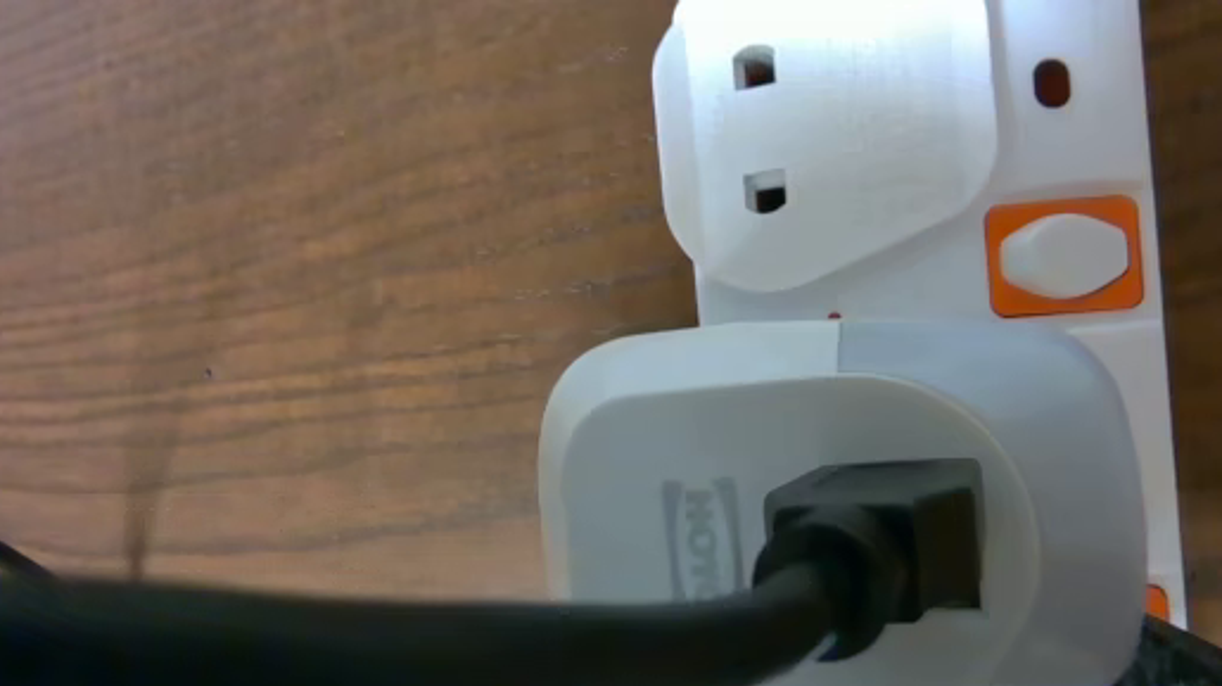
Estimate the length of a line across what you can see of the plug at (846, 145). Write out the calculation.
Physical size ≈ 4.6 cm
Edge pixels: (660, 145), (997, 145)
Size in pixels = 997 − 660 = 337 px
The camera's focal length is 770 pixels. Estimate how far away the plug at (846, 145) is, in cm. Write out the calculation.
Distance from the camera = focal length × physical size ÷ size in pixels = 770 × 4.6 ÷ 337 = 10.5 cm
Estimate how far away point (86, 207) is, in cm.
19.5
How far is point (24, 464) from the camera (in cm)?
20.8
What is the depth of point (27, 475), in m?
0.208
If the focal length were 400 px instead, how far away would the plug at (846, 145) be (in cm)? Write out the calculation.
Distance from the camera = focal length × physical size ÷ size in pixels = 400 × 4.6 ÷ 337 = 5.5 cm
